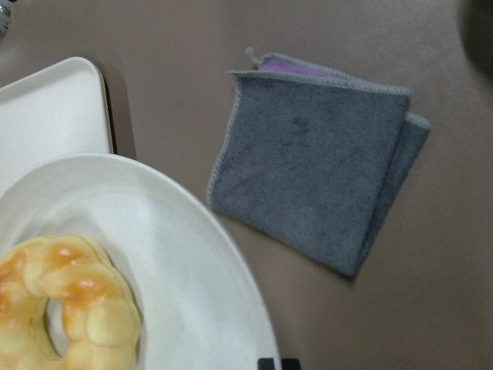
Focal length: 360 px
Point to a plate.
177,253

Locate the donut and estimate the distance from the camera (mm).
68,309, 181 mm

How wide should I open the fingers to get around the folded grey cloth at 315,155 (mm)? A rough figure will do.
138

